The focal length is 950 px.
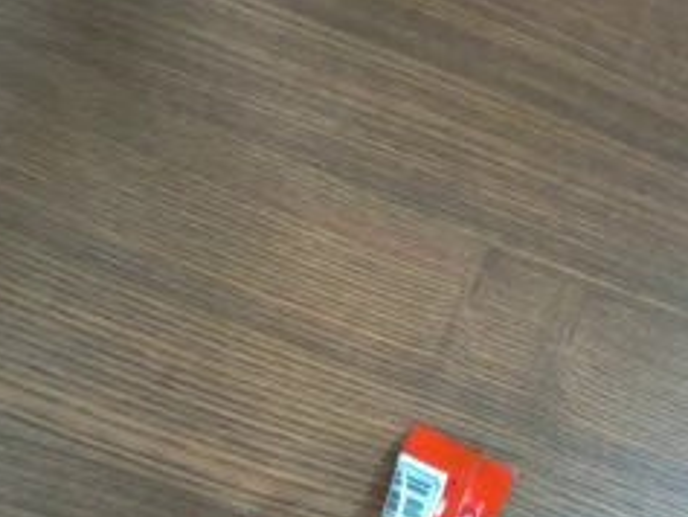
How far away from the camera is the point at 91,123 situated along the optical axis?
0.267 metres

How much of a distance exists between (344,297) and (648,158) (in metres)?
0.112

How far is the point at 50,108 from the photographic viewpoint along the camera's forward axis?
0.865 ft

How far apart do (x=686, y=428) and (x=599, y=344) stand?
4.2 centimetres

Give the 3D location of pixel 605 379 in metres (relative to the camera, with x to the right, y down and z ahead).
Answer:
(0.083, 0.039, 0.306)

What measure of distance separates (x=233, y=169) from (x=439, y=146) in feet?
0.211

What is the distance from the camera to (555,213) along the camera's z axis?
304 mm

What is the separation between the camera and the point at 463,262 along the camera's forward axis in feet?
0.966

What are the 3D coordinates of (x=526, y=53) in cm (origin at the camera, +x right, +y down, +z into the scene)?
(5.6, -6.3, 30.5)

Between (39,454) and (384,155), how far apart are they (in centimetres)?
13.4

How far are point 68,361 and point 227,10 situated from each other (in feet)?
0.366

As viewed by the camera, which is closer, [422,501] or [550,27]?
[422,501]

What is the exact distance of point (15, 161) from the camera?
26.0cm

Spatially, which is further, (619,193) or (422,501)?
(619,193)

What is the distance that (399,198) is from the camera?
29.0 cm

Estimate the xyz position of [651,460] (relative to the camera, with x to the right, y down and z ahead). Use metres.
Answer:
(0.100, 0.066, 0.309)

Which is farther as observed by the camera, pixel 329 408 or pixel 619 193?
pixel 619 193

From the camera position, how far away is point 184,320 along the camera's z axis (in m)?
0.270

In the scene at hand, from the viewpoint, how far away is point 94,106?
267 millimetres

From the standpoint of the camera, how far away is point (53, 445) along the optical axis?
258 mm

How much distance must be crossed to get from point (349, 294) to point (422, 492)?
0.063 m
